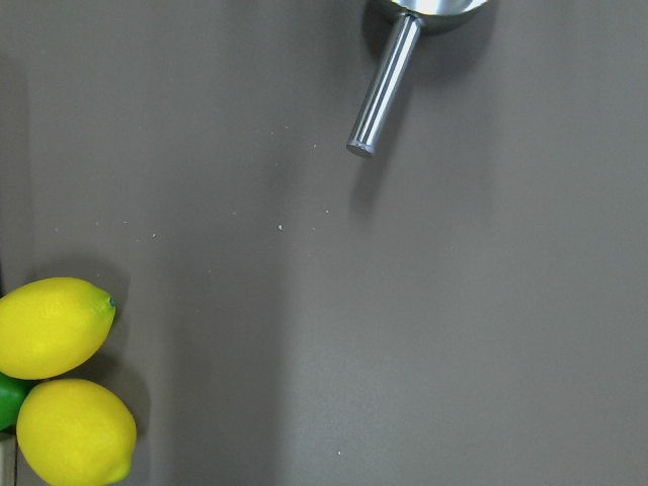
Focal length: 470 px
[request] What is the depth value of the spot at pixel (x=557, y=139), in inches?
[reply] 13.4 inches or so.
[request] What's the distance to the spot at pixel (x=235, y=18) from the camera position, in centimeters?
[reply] The camera is 35.3 centimeters from the spot at pixel (x=235, y=18).
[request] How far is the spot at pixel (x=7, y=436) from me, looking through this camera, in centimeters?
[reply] I'd estimate 35.9 centimeters.
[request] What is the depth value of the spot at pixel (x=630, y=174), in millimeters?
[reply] Roughly 338 millimeters from the viewpoint.
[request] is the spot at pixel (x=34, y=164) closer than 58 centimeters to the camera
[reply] yes
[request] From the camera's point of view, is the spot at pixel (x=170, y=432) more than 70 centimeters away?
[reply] no
